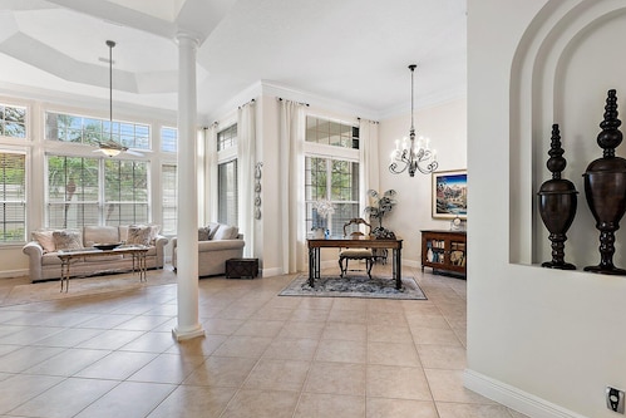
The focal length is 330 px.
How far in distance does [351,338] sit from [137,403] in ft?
5.60

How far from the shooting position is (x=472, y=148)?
6.87 ft

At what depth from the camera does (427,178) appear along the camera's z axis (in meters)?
6.31

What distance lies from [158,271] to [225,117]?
11.3 feet

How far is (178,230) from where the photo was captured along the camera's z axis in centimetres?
321

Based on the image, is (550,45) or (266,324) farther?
(266,324)

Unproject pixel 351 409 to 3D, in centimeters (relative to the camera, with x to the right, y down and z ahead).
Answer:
(24, 119, 193)

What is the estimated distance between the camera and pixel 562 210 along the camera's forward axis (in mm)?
1686

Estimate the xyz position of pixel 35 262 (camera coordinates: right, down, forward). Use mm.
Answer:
(-4509, 880, 5629)

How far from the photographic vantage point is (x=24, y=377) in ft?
8.05

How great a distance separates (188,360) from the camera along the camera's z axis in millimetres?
2640

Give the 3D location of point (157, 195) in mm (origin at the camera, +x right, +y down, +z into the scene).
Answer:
(-3454, -312, 7537)

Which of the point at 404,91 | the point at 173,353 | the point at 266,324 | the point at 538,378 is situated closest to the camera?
the point at 538,378

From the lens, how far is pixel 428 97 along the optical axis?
6.13 meters

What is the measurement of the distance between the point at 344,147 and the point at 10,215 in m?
6.32

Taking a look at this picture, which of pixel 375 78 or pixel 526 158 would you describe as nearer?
pixel 526 158

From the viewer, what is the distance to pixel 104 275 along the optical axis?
20.3 ft

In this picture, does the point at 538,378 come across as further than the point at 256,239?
No

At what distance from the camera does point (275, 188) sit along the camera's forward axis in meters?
5.95

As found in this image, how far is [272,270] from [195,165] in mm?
3077

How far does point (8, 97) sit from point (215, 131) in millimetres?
3528

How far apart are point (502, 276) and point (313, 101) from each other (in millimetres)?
5145

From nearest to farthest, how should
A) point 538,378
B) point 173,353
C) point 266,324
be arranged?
point 538,378 → point 173,353 → point 266,324
